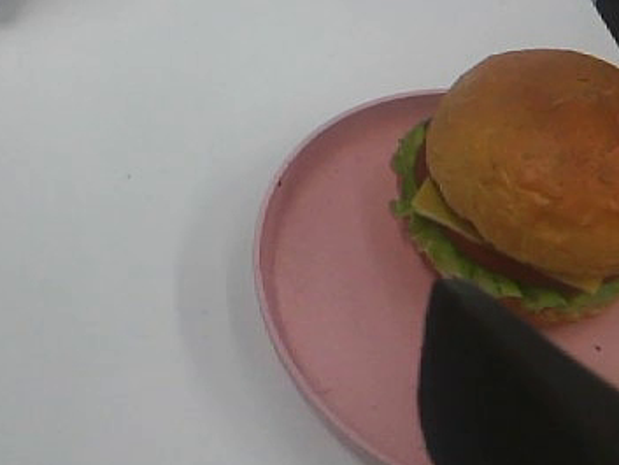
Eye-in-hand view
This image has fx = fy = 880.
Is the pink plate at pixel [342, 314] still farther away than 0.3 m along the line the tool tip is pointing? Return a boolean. False
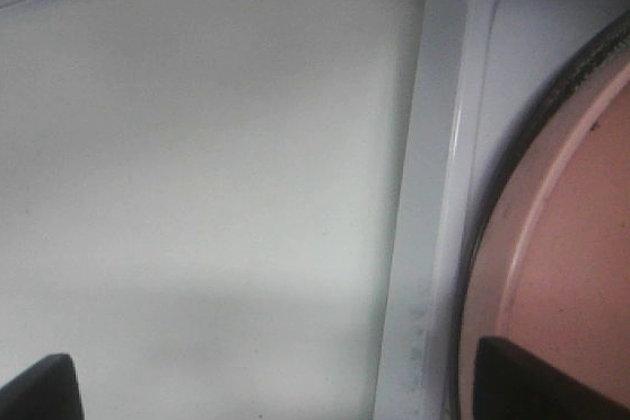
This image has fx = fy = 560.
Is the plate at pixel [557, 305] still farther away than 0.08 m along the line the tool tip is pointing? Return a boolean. False
